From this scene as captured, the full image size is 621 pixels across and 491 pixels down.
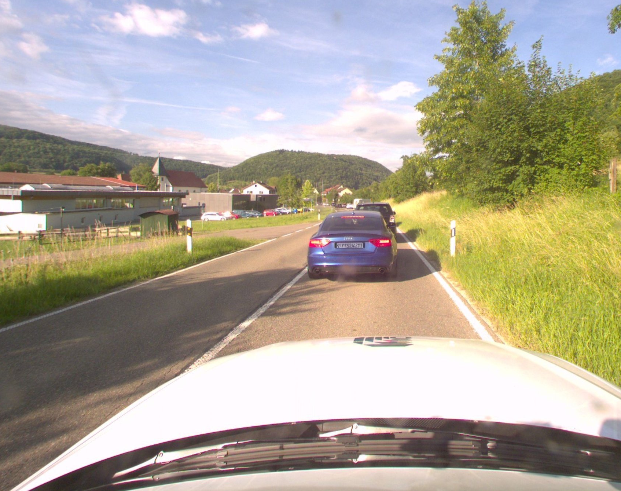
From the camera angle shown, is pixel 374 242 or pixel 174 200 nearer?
pixel 374 242

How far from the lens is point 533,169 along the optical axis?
14.2 metres

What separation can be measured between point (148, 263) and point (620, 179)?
1593cm

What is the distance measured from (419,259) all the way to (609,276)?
16.1 ft

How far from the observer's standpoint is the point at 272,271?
27.9ft

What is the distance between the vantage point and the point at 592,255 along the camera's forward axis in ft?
17.6

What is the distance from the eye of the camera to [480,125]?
1852 cm

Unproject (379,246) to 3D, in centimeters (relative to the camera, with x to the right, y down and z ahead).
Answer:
(132, 2, 654)

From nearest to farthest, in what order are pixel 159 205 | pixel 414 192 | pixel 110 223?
pixel 414 192
pixel 110 223
pixel 159 205

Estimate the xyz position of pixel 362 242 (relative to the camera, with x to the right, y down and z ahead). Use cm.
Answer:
(102, -6, 673)

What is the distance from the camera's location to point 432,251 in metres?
10.2

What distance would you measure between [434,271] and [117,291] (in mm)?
6146

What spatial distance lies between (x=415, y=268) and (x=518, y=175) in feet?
38.8

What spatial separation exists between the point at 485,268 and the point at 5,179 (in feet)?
265

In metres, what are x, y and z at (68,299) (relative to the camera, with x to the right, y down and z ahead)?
(-3.72, 0.78, 6.67)

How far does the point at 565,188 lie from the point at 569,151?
1.71 metres

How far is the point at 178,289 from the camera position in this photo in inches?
281

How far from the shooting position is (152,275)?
851cm

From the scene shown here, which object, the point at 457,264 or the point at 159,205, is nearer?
the point at 457,264

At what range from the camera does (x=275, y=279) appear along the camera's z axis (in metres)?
7.58

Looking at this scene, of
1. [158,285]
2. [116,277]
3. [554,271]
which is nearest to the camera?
[554,271]

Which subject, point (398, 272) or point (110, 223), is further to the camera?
point (110, 223)

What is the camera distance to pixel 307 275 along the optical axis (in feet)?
25.7
